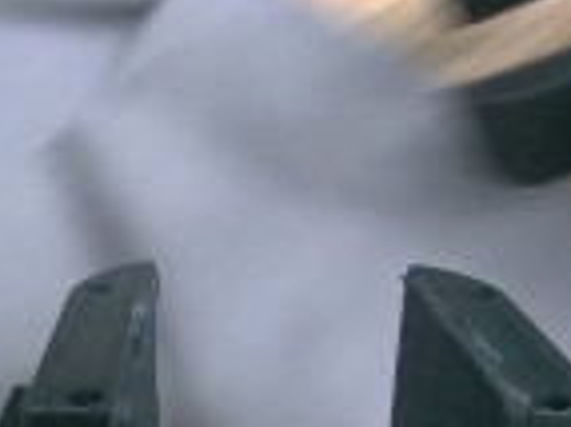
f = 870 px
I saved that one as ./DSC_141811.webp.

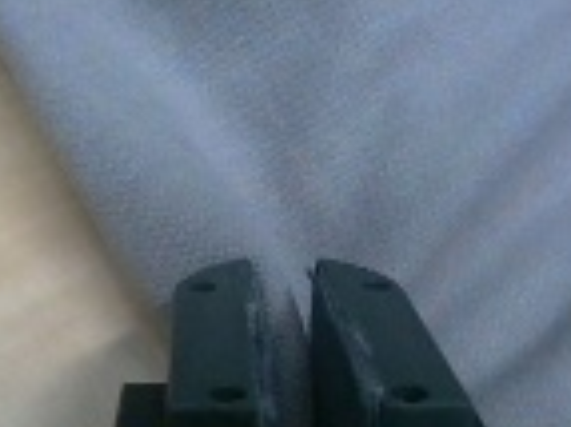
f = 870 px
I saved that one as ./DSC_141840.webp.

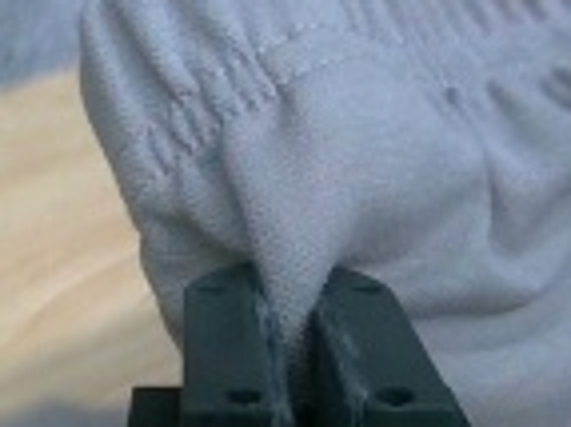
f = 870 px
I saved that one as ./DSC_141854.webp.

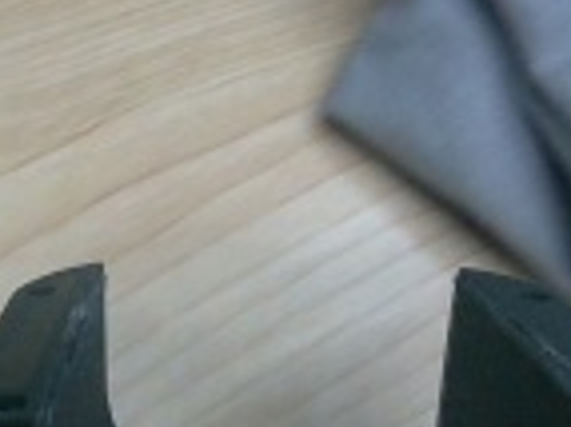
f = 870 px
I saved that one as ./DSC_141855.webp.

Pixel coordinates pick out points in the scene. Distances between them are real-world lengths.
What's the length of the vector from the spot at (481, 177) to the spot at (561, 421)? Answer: 8 cm.
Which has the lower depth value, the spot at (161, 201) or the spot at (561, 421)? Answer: The spot at (561, 421).
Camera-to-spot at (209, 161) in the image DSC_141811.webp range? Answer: 19 cm.
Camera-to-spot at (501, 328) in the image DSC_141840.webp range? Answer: 10 cm.
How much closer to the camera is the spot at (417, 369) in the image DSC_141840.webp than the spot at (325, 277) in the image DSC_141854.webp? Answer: 2 cm.
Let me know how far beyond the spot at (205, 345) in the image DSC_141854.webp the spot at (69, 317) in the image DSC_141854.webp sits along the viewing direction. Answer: 22 cm.
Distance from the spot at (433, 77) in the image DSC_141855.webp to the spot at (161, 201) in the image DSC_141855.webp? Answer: 5 cm.
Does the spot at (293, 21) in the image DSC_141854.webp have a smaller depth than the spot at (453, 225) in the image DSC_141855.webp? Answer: Yes.
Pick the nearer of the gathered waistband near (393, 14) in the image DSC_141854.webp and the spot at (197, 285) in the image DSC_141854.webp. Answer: The spot at (197, 285) in the image DSC_141854.webp.
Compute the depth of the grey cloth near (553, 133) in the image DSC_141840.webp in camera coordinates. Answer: 13 cm.
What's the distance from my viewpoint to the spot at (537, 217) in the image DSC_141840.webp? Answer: 12 cm.
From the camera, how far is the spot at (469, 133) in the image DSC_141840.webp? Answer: 13 cm.
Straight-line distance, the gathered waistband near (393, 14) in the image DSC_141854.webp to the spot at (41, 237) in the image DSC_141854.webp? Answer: 23 cm.
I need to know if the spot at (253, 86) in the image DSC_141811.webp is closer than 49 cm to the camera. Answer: Yes.
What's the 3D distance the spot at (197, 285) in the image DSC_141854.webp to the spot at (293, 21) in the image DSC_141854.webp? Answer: 4 cm.
